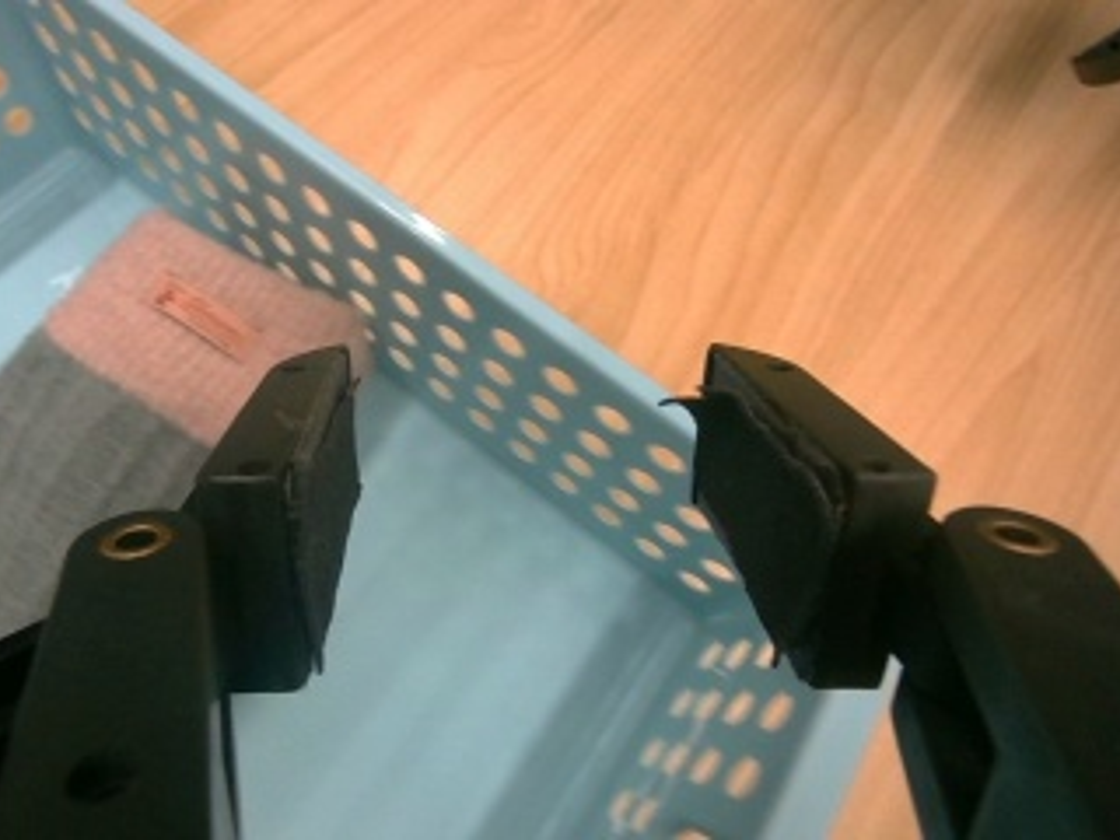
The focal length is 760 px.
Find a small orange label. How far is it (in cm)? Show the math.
Pixel: (180, 302)
Opposite edges: (158, 286), (249, 345)
Size in pixels = sqrt((249 - 158)**2 + (345 - 286)**2) = 108 px
Real size ~ 3.0 cm
Distance from the camera = focal length * real size / size in pixels = 760 * 3.0 / 108 = 21.1 cm
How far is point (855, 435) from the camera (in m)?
0.082
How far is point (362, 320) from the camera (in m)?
0.220
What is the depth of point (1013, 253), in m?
0.294
